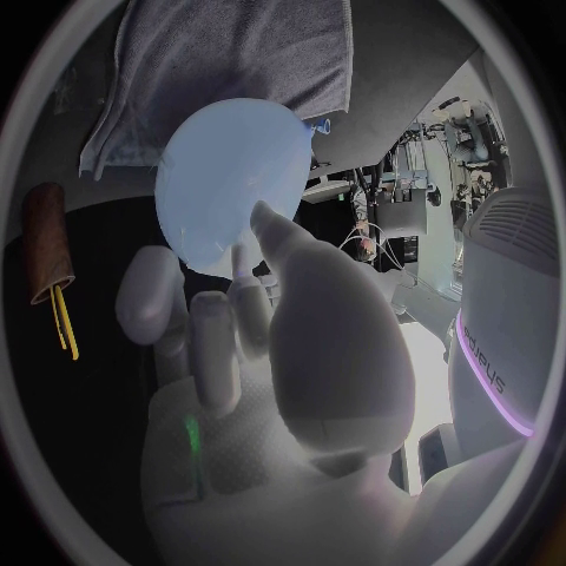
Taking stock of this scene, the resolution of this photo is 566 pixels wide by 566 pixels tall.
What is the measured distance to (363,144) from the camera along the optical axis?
13.42 inches

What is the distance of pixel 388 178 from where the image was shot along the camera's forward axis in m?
1.009

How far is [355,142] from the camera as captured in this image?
12.88 inches

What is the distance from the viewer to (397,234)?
116.5cm

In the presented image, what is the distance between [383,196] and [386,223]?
20.0 cm

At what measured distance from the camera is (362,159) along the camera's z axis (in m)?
0.457

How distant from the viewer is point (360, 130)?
0.269 m

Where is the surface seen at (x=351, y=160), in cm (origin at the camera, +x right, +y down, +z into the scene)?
(26.0, -34.6, 46.8)

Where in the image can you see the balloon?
(235, 179)

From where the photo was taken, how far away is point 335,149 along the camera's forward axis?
366 mm

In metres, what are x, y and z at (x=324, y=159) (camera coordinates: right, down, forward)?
(0.146, -0.311, 0.434)

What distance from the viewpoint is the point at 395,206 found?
3.680 feet
